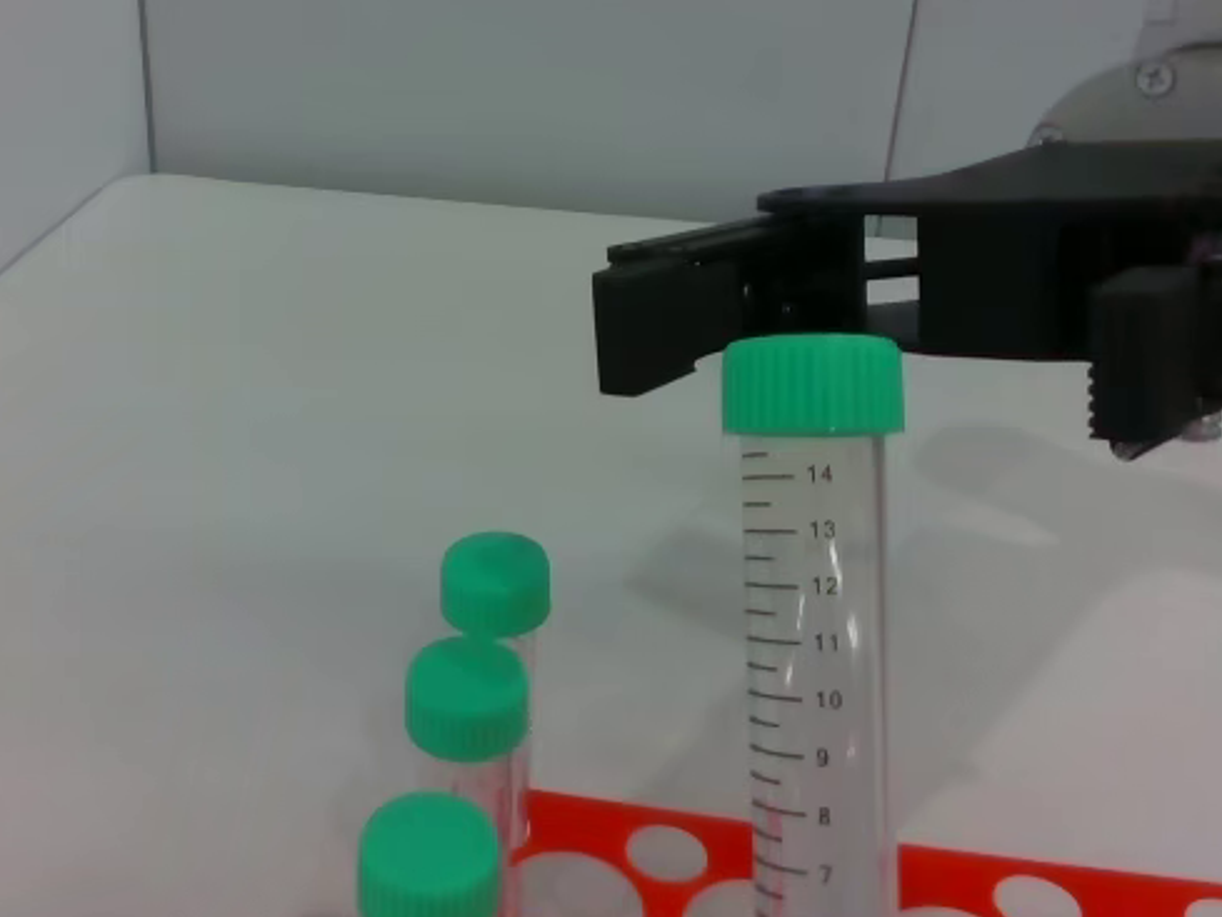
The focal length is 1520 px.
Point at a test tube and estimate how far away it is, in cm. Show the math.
Position in the image: (426, 848)
Edge pixels: (358, 869), (501, 869)
Span in the image = 501 − 358 = 143 px
Actual span ≈ 2.0 cm
Distance from the camera = focal length × actual span ÷ span in the image = 1520 × 2.0 ÷ 143 = 21.3 cm
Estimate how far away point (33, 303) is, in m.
0.65
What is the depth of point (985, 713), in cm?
43.6
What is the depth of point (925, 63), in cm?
73.6
